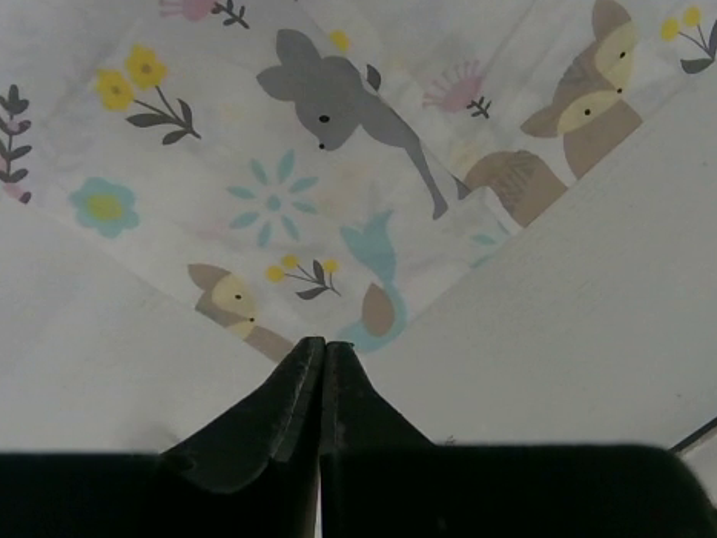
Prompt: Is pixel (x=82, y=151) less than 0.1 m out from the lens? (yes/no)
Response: No.

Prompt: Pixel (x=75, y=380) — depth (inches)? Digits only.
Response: 11.3

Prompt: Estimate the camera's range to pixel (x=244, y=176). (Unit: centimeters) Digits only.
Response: 24.7

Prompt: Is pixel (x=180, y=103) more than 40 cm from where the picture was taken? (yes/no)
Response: No.

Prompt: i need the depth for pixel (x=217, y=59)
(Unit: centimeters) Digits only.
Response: 22.2

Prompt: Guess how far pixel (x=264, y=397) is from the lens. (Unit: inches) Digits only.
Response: 4.1

